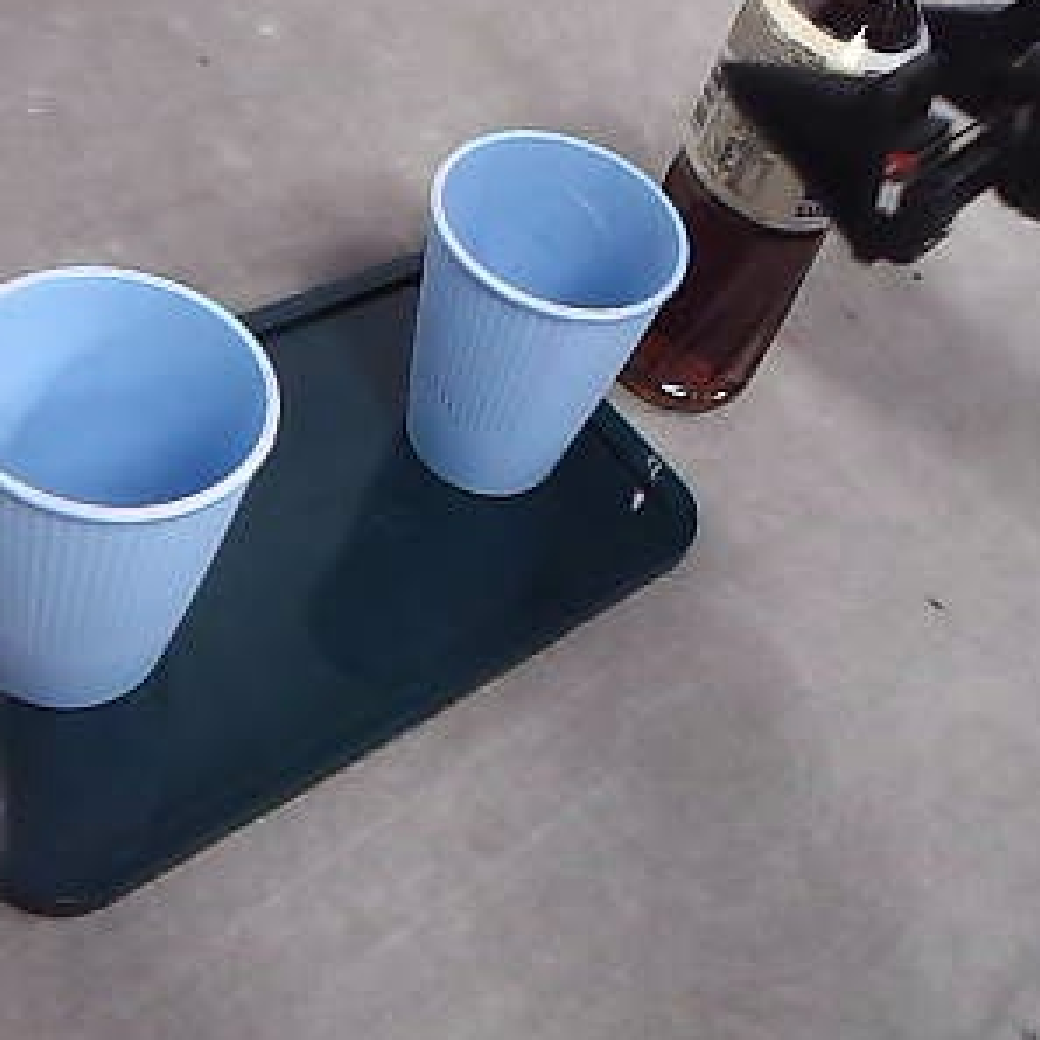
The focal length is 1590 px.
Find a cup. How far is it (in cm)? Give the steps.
Position in the image: (106, 407)
Edges: (86, 268), (143, 678)
Span in the image = √((143 - 86)² + (678 - 268)²) = 414 px
True span ≈ 11.9 cm
Distance = focal length · true span / span in the image = 1590 · 11.9 / 414 = 45.7 cm
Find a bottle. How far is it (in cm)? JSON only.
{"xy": [828, 8], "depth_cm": 51.4}
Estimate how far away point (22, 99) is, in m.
0.625
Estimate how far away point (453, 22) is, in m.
0.749
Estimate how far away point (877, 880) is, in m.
0.507
